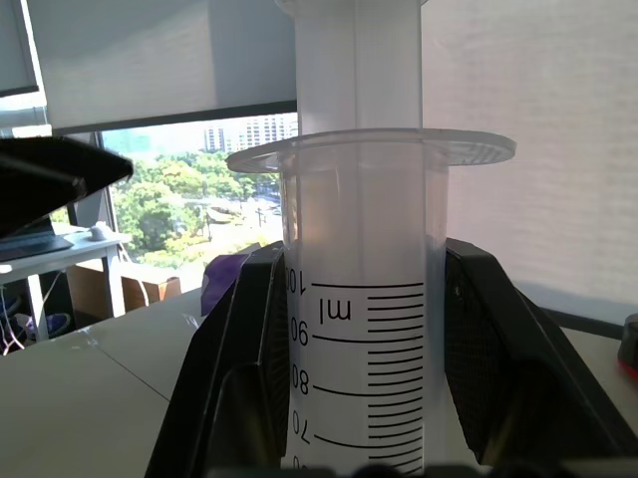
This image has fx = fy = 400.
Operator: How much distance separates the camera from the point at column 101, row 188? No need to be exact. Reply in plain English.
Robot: Estimated at 0.16 m.
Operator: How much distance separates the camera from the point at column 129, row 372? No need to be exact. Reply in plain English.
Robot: Estimated at 0.47 m.
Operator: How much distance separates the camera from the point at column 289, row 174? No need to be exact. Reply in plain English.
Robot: Estimated at 0.08 m.
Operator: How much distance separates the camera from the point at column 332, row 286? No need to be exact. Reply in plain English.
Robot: Estimated at 0.08 m.
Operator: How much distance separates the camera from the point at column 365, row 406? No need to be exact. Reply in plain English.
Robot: Estimated at 0.08 m.
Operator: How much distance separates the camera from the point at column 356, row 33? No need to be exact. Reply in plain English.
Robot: Estimated at 0.08 m.
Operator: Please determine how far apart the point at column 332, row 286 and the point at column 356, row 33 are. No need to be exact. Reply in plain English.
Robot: Estimated: 0.05 m.
